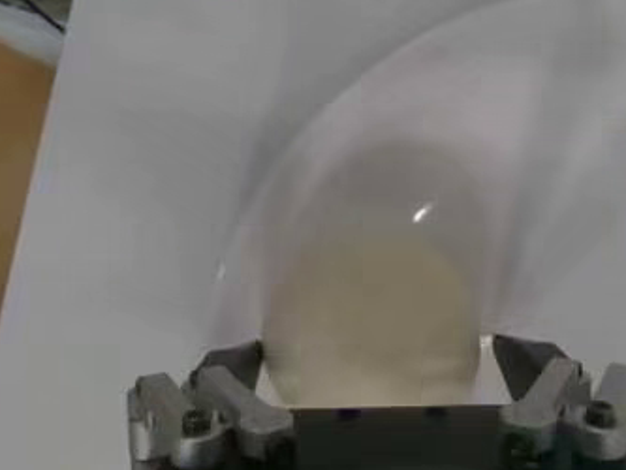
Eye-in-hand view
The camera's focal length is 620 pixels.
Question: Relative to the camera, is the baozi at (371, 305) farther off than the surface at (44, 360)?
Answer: No.

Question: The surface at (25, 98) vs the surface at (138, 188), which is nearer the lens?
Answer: The surface at (138, 188).

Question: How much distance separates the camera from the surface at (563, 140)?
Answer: 22.8 centimeters.

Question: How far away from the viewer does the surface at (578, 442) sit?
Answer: 14.9 centimeters.

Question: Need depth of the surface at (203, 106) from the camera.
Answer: 26.7 centimeters.

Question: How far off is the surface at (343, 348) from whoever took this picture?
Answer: 23.6 centimeters.

